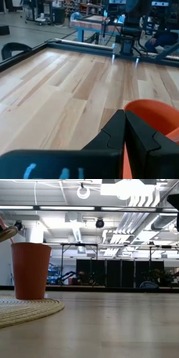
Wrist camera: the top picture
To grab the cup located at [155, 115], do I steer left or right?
right
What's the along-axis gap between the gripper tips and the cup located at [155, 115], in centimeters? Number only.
10.9
